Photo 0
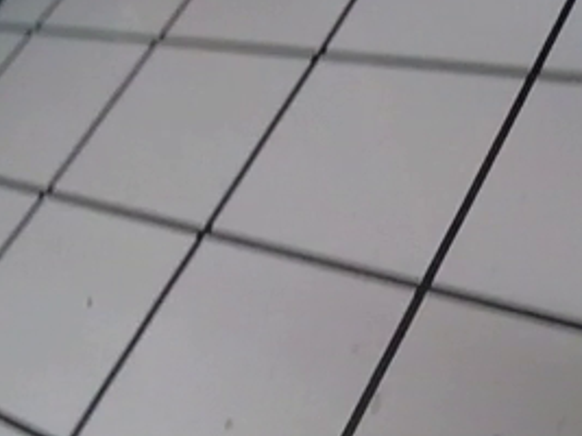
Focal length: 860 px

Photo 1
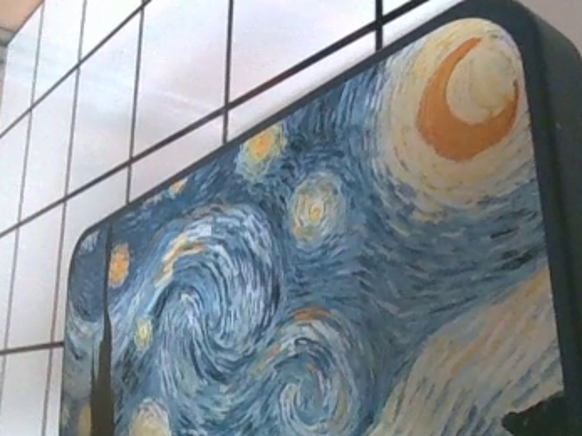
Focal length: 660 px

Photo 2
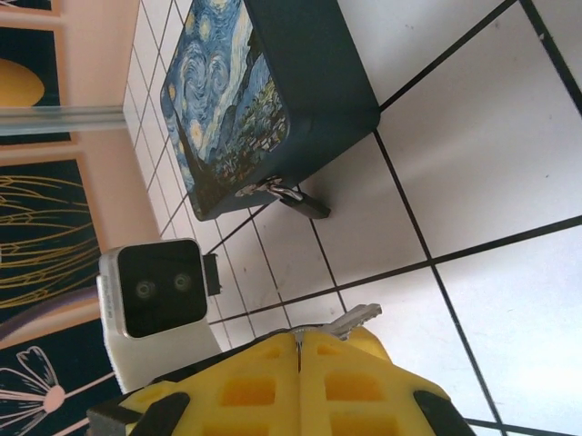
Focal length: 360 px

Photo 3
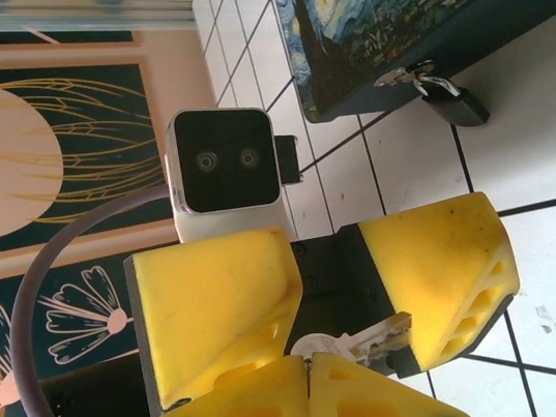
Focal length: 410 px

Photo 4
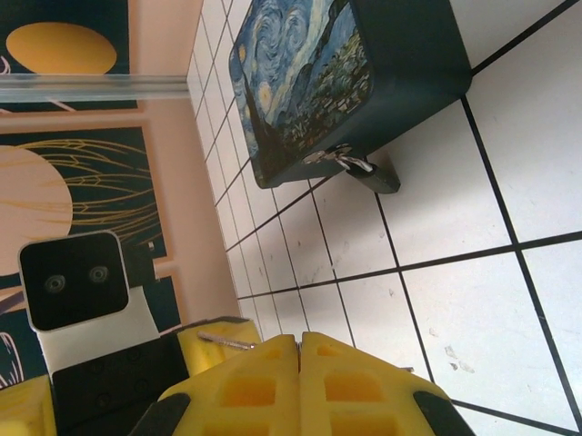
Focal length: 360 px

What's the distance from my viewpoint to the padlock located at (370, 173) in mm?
253
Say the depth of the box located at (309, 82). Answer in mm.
215
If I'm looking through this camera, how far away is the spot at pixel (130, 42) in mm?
705
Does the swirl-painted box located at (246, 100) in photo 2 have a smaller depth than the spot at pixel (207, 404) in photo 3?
no
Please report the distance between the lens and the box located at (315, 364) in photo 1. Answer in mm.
119
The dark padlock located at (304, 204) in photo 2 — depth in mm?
269
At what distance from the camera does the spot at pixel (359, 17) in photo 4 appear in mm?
170
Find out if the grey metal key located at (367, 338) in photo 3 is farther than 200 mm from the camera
no
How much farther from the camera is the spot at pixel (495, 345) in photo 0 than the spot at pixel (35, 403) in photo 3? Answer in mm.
123
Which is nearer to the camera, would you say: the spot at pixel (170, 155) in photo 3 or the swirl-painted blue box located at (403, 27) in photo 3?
spot at pixel (170, 155) in photo 3
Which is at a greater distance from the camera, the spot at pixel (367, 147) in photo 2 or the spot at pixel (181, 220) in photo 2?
spot at pixel (181, 220) in photo 2
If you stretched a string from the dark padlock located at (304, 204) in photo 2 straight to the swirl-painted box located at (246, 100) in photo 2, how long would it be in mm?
90
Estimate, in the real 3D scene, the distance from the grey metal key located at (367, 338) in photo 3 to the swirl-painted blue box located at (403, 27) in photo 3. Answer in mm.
148
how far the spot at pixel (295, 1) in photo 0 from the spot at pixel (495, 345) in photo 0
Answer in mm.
220
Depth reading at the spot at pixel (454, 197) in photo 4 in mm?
225
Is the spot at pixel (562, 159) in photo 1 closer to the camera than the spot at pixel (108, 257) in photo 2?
yes
